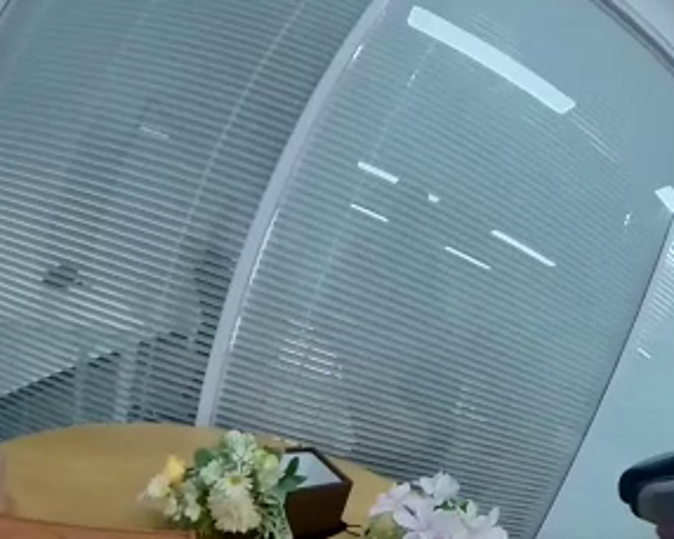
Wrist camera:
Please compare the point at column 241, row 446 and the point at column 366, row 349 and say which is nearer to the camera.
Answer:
The point at column 241, row 446.
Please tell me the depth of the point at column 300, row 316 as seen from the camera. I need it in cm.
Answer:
91.4 centimeters.
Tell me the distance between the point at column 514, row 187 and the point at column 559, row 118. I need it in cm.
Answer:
27.9 centimeters.
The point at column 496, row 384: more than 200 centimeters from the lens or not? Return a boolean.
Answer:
False
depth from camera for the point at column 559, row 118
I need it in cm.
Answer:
94.4 centimeters.
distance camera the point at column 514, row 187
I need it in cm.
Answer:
93.0 centimeters.
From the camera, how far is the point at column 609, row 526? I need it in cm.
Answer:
83.5 centimeters.
